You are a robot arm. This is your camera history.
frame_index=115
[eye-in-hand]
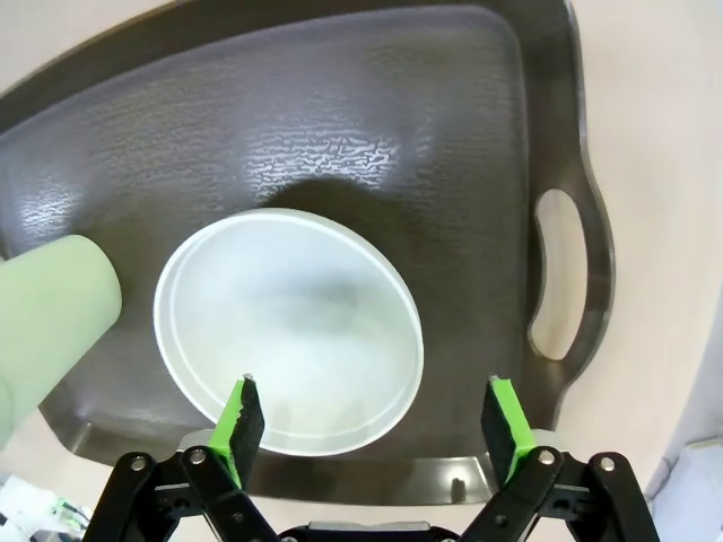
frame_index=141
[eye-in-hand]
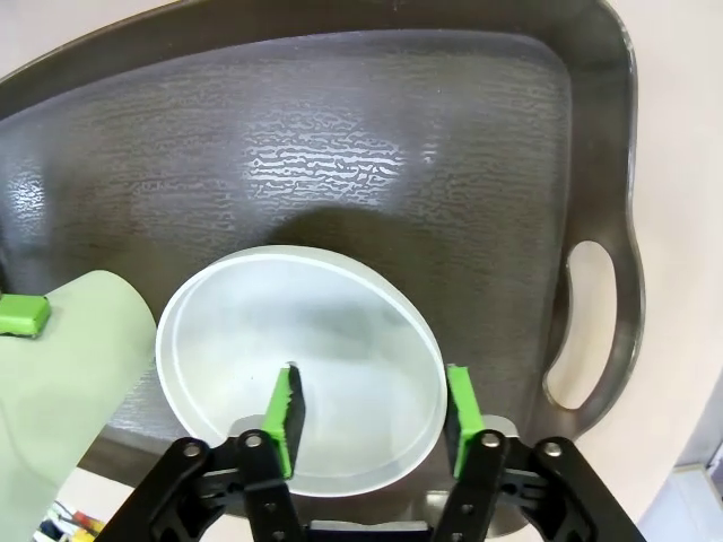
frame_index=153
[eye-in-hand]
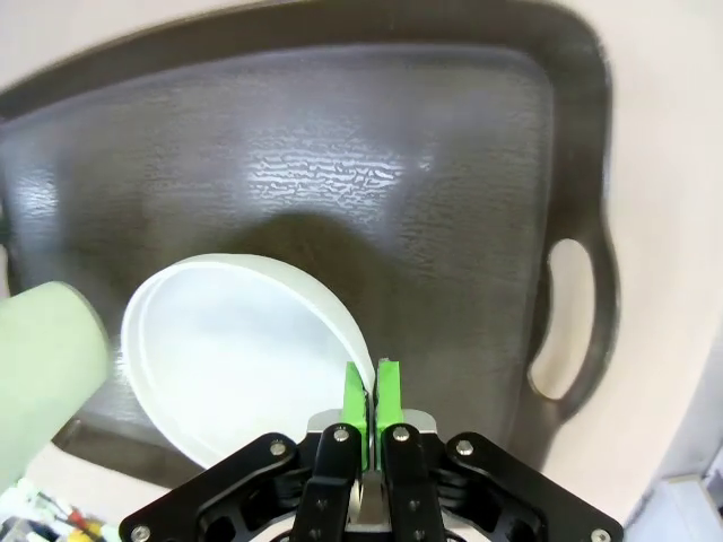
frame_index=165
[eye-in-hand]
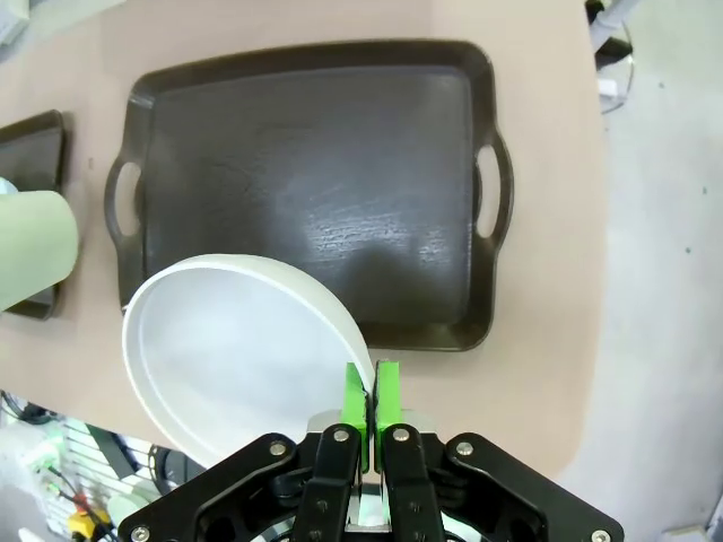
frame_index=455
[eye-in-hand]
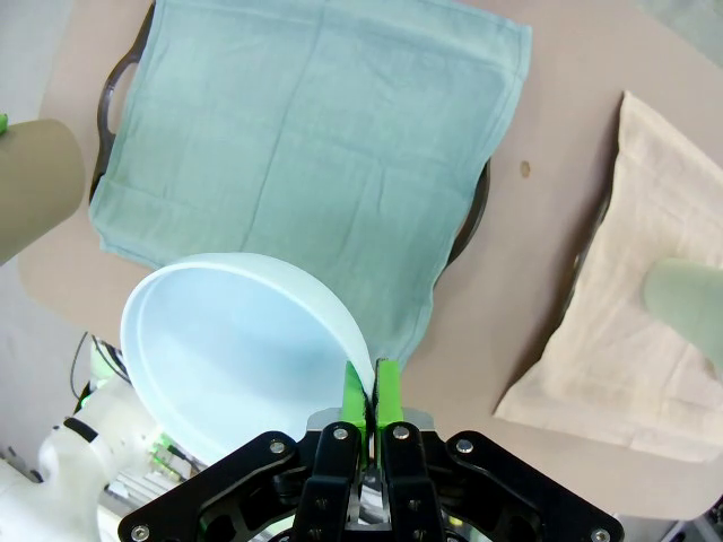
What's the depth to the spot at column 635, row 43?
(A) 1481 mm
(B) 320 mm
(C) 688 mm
(B)
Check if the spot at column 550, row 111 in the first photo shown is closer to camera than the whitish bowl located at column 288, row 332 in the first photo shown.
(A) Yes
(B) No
(A)
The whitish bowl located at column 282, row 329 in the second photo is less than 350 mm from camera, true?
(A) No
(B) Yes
(B)
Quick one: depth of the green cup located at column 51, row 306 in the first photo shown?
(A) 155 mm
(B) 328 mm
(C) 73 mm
(A)
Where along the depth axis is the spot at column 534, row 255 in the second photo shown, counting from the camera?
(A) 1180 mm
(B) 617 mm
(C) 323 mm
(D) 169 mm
(D)
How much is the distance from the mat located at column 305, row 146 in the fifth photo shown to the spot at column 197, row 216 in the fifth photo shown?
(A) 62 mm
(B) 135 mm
(B)
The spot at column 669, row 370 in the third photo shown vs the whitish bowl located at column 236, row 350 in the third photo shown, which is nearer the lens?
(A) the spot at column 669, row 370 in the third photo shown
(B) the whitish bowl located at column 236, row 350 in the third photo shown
(B)
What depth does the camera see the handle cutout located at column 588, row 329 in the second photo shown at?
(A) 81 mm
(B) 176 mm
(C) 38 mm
(B)
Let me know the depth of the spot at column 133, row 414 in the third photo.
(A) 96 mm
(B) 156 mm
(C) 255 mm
(C)
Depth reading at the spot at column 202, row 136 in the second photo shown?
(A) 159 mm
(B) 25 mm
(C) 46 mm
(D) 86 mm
(A)
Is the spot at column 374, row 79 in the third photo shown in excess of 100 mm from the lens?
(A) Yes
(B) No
(A)
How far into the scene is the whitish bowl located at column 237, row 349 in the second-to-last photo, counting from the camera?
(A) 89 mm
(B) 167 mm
(B)
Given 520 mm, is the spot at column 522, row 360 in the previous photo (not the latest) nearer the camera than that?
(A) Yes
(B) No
(A)
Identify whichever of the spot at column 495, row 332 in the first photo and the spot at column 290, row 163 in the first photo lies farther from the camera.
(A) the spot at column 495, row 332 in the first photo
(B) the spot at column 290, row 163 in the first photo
(A)
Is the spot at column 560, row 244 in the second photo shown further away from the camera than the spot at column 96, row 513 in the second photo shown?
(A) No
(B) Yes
(A)
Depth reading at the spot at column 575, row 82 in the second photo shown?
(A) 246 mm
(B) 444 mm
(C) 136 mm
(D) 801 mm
(C)
